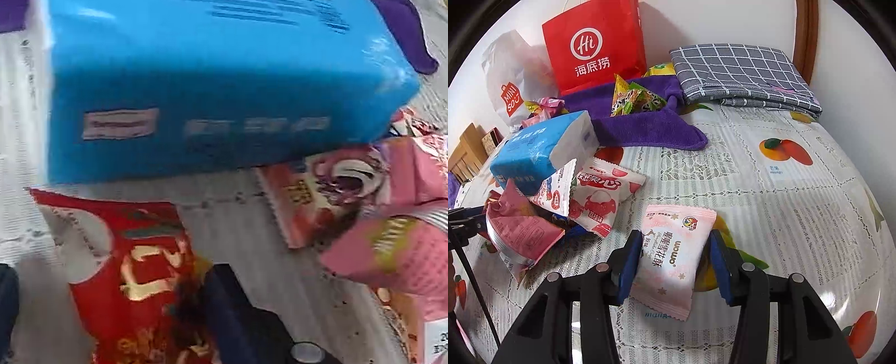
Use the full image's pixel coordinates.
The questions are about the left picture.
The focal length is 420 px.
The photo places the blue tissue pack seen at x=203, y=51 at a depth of 0.116m.
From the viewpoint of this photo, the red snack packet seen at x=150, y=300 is 0.103m away.
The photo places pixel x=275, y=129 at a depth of 0.153m.
